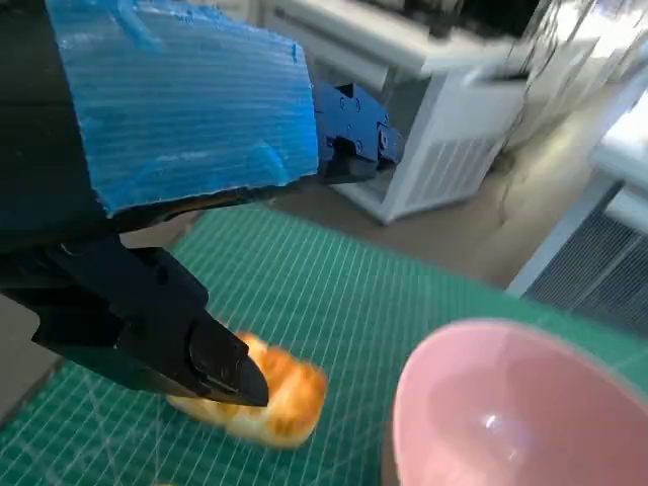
the surface at (523, 470) observed depth	28.0 cm
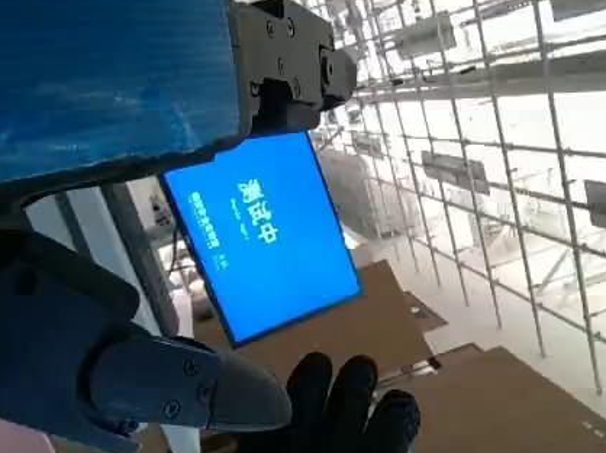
the surface at (412, 366) observed depth	350.8 cm
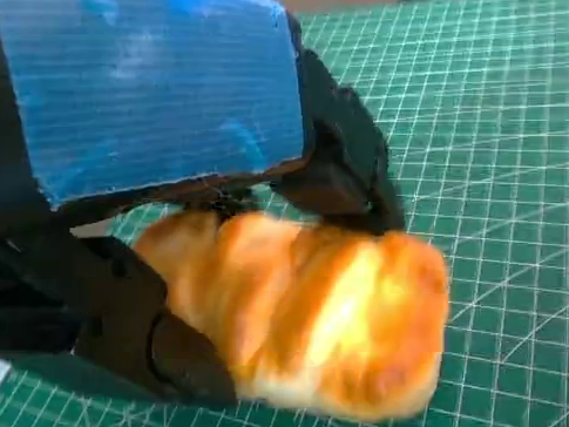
the surface at (498, 297) observed depth	15.3 cm
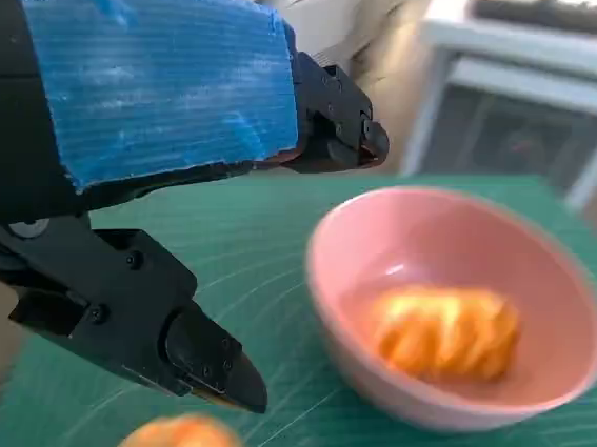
the surface at (265, 196) observed depth	47.3 cm
